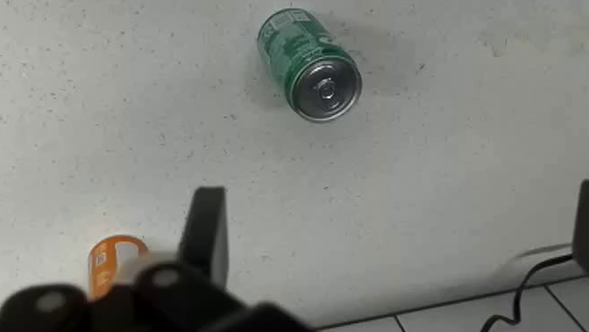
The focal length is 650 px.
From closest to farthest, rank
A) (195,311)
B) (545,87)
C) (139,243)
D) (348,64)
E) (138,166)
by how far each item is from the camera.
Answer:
(195,311)
(348,64)
(138,166)
(139,243)
(545,87)

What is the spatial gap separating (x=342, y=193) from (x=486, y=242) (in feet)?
0.689

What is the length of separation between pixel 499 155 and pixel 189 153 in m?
0.330

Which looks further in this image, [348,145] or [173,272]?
[348,145]

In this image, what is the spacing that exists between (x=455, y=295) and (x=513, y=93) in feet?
0.889

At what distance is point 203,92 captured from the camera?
1.820 feet

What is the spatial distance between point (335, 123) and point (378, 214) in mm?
129

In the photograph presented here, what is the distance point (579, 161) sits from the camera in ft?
2.404

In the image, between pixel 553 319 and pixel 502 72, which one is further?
pixel 553 319

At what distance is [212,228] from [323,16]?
436 mm

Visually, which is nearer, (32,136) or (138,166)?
(32,136)

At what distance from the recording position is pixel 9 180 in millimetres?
546

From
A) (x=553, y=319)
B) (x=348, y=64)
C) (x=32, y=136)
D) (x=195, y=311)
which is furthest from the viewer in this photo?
(x=553, y=319)

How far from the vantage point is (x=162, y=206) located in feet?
1.985

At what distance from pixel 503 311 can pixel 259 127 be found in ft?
1.320

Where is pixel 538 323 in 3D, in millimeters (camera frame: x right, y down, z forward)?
(285, 183, 777)

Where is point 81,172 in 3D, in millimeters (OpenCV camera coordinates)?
(-185, 6, 562)

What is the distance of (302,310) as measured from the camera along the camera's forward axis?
73.2 cm

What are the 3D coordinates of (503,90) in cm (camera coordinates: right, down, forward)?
(20.8, -7.5, 64.8)

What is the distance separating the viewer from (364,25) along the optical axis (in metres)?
0.564

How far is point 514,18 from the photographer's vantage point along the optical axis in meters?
0.606

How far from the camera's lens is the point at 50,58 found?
50.0cm

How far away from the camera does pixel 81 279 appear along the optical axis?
62.3 centimetres
